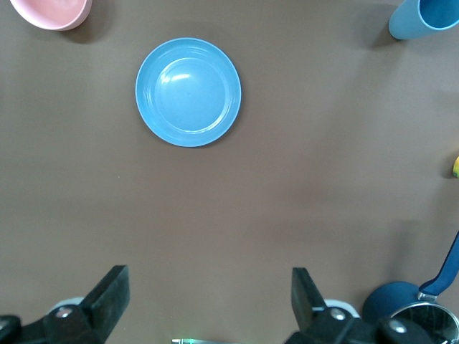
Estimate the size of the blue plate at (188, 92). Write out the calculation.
True size ≈ 20.2 cm
Edges: (188, 38), (188, 147)
Apparent size = 147 - 38 = 109 px
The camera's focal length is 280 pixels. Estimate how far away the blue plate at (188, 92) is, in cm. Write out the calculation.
Depth = focal length · true size / apparent size = 280 · 20.2 / 109 = 51.9 cm
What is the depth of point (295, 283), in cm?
13.7
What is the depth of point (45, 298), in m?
0.638
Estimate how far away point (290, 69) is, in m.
0.533
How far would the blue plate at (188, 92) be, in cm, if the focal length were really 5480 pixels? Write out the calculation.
Depth = focal length · true size / apparent size = 5480 · 20.2 / 109 = 1015.6 cm
